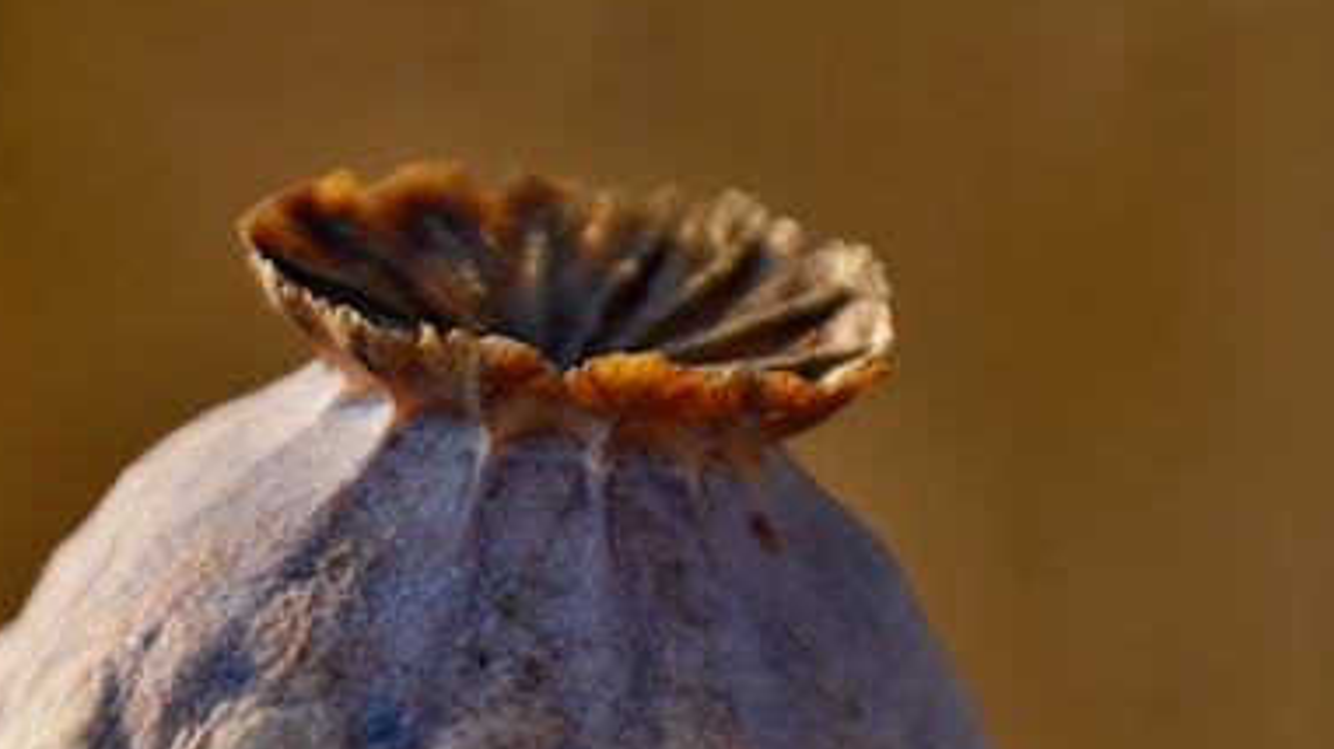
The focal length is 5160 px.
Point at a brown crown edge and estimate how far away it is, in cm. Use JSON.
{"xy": [519, 365], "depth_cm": 18.2}
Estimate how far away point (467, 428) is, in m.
0.187
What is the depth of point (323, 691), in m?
0.183
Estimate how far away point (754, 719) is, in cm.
18.5
